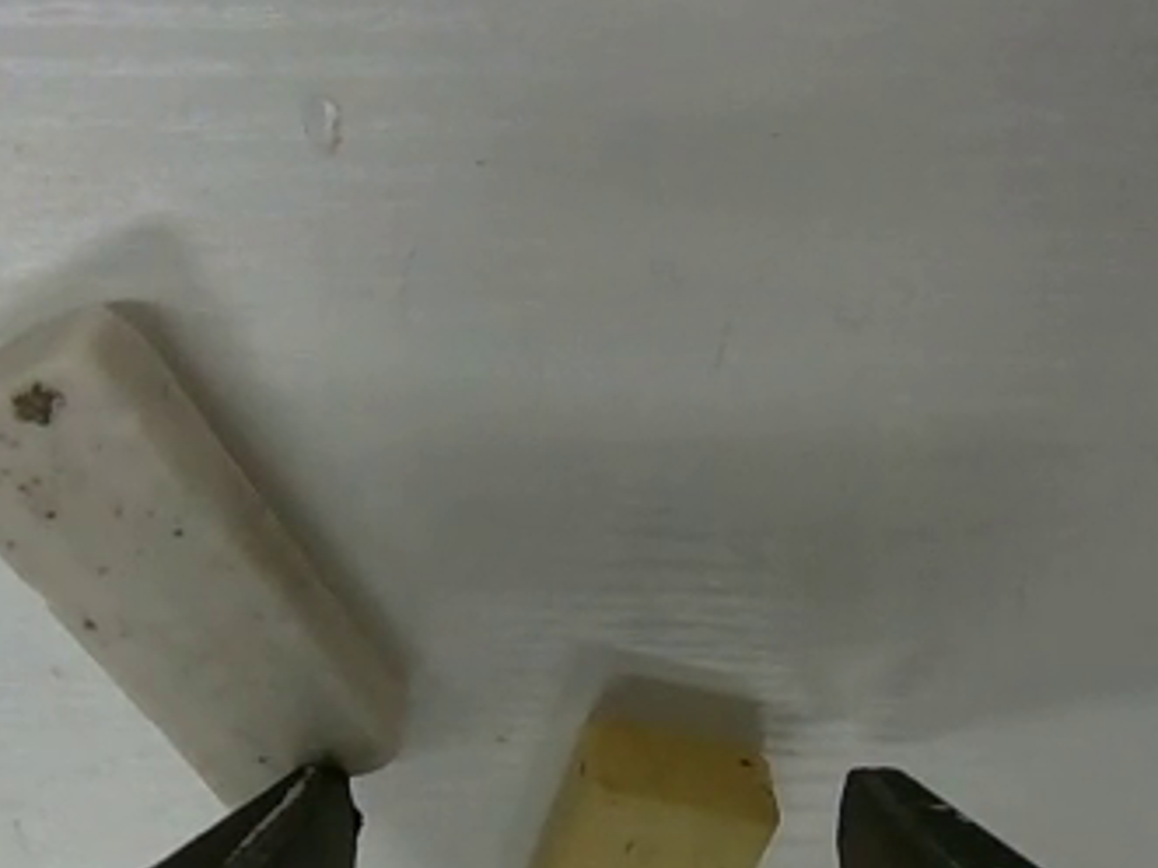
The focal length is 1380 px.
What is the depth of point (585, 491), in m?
0.136
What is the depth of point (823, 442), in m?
0.134
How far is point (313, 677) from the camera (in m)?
0.139
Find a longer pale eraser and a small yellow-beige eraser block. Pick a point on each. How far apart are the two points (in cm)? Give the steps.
Longer pale eraser: at (155, 547), depth: about 13.0 cm
Small yellow-beige eraser block: at (645, 841), depth: about 14.8 cm
Difference in the image plane: about 5.6 cm
Depth difference = 14.8 - 13.0 = 1.8 cm
Total distance = sqrt(difference in the image plane^2 + depth difference^2) = sqrt(5.6^2 + 1.8^2) = 5.9 cm
